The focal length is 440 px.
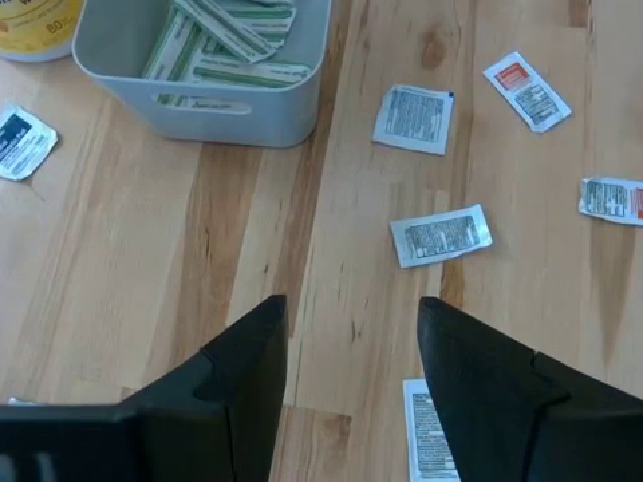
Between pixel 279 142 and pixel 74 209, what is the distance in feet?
0.492

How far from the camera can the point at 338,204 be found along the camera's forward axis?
0.294 m

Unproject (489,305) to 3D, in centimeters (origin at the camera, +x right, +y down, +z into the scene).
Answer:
(10.6, 4.1, 27.4)

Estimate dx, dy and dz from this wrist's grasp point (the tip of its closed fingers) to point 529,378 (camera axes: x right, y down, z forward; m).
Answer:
(0.022, 0.001, -0.043)

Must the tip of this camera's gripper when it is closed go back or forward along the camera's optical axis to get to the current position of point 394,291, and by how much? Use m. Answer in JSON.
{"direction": "forward", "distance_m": 0.169}

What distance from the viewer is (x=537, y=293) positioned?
0.275 meters

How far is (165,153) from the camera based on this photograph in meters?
0.308

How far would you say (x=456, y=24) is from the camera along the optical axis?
1.071ft

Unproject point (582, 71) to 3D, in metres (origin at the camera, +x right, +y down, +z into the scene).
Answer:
(0.189, -0.123, 0.314)

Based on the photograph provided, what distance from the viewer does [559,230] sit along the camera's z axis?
285 mm

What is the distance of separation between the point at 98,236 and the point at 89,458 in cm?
29.2

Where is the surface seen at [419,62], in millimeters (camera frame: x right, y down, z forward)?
(72, -132, 319)

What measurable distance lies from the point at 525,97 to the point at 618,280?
0.140 m

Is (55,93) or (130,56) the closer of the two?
(130,56)

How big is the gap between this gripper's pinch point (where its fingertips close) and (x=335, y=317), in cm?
16.8

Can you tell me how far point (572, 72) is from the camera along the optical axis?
0.314 metres

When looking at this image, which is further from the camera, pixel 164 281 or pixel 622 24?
pixel 622 24

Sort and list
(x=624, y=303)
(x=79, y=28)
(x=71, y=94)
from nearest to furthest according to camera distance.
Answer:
(x=79, y=28) < (x=624, y=303) < (x=71, y=94)

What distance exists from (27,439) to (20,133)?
356 millimetres

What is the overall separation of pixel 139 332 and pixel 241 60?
20.0 cm

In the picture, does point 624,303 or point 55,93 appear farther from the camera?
point 55,93

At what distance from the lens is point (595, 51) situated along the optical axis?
12.50 inches

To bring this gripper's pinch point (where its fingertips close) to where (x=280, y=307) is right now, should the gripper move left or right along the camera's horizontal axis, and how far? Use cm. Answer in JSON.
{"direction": "left", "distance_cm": 1.9}

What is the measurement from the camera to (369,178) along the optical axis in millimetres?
298

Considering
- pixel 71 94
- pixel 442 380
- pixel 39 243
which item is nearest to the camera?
pixel 442 380

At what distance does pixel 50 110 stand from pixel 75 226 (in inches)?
3.78

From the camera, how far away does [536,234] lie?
285 mm
